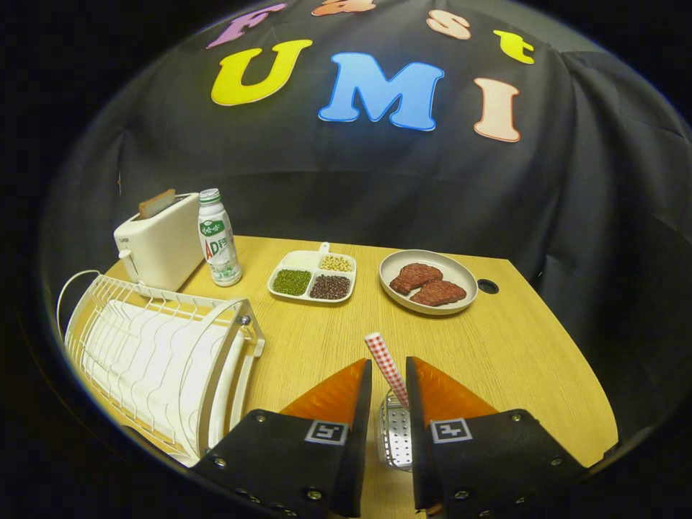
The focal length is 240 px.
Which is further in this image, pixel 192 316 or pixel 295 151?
pixel 295 151

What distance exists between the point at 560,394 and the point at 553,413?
4.2 centimetres

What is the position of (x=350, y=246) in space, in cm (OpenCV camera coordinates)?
(1.1, -3.9, 59.7)

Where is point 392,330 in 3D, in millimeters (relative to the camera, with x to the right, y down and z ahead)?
(68, 125, 341)

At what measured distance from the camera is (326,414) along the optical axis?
0.260 ft

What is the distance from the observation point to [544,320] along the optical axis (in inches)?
13.02

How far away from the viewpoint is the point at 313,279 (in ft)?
1.412

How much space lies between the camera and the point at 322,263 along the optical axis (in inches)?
19.14

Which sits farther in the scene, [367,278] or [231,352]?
[367,278]

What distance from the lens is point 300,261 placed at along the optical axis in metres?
0.484

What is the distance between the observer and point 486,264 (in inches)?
21.91

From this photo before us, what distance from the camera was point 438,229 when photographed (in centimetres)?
69.0

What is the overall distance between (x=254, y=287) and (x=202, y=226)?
0.160 m

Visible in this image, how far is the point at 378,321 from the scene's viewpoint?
0.360 meters

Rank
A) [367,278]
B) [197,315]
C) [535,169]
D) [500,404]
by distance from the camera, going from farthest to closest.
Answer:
[535,169], [367,278], [197,315], [500,404]

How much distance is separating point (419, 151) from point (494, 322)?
0.546 m

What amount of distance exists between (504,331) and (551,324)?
0.132m

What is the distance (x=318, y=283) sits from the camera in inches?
16.66

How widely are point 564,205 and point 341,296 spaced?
0.822 meters

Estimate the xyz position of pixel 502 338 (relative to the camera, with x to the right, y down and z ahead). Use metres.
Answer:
(0.254, 0.151, 0.306)

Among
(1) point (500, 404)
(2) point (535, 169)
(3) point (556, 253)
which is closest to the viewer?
(1) point (500, 404)

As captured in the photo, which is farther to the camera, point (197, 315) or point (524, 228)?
point (524, 228)

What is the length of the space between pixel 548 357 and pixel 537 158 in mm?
704
